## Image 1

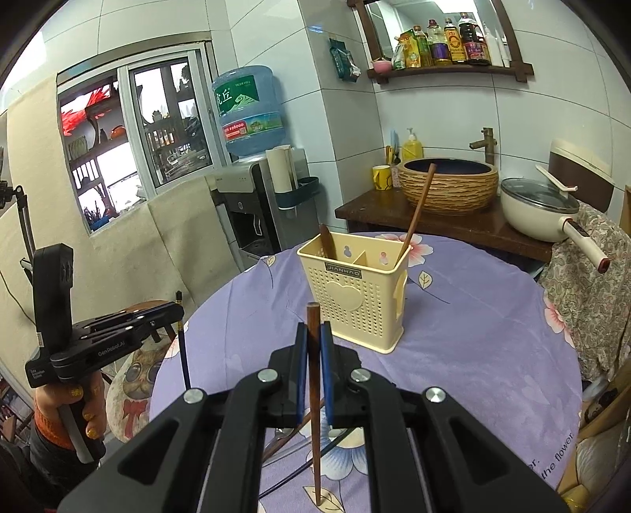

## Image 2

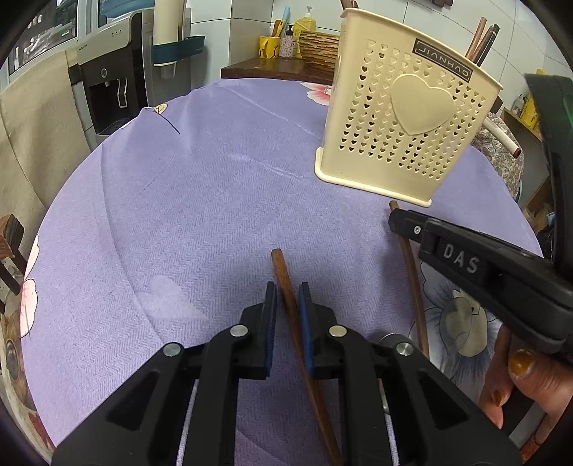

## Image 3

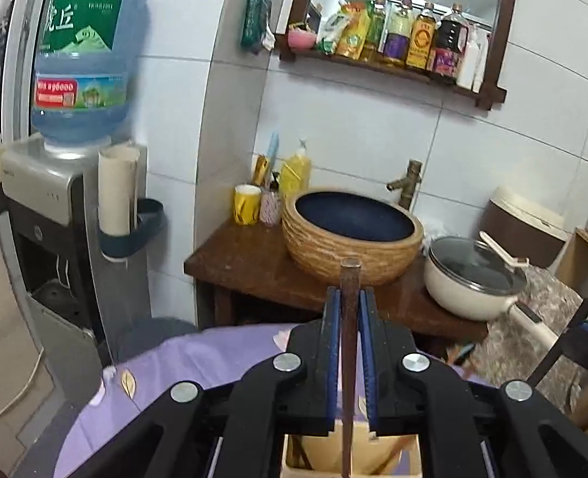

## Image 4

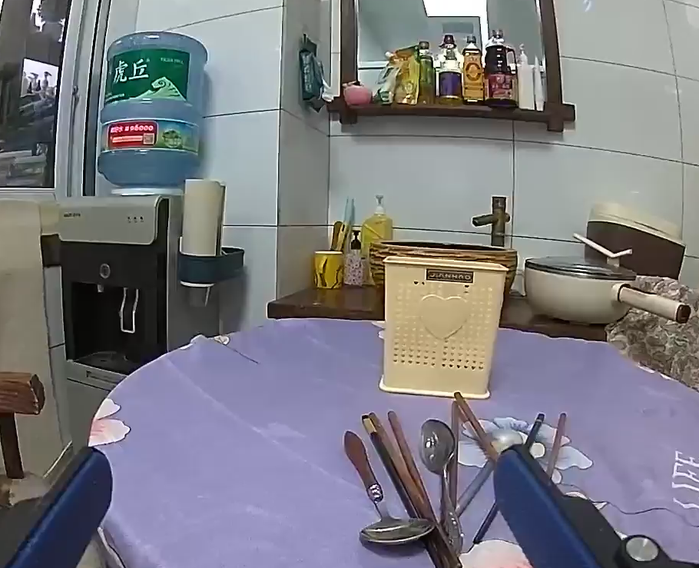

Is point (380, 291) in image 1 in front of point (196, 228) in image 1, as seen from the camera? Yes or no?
yes
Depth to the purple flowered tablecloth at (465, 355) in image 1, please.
Close to 28.7 cm.
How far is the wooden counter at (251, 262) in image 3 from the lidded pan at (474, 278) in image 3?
It comes to 56.0 cm.
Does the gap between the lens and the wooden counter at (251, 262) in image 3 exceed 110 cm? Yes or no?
no
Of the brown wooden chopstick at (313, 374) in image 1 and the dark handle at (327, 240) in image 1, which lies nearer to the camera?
The brown wooden chopstick is closer.
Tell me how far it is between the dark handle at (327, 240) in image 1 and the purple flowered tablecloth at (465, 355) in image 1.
It's about 27.4 cm.
